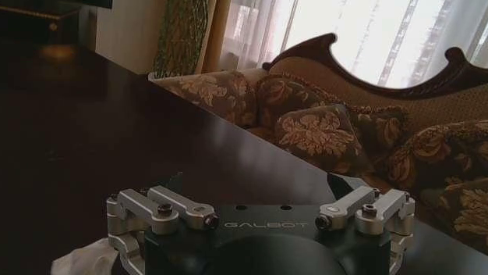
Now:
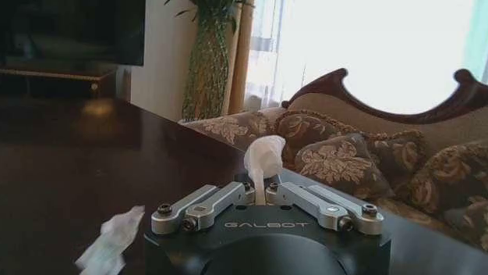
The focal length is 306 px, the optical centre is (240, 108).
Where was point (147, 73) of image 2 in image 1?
[116, 18]
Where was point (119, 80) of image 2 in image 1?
[83, 21]
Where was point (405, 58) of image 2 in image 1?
[393, 29]
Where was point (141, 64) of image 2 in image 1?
[109, 6]
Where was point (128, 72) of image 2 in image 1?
[93, 14]
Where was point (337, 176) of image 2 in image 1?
[319, 148]
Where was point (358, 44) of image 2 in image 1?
[347, 9]
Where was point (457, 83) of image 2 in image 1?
[447, 62]
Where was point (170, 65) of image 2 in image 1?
[142, 10]
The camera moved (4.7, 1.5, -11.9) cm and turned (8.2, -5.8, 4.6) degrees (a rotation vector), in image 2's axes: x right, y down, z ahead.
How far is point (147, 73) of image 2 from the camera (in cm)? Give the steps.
Same point in image 1: (116, 18)
Lens distortion: small
With the camera's turn undone = (116, 18) rotated by (-8.2, 5.8, -4.6) degrees = (149, 74)
Shift in x = 149 - 147 = 2 px, too small to triangulate
Depth: about 278.3 cm
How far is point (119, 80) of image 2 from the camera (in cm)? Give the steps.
Same point in image 1: (83, 21)
Lens distortion: small
With the camera's turn undone = (83, 21) rotated by (-8.2, 5.8, -4.6) degrees = (120, 80)
Shift in x = 120 - 119 = 1 px, too small to triangulate
Depth: about 262.3 cm
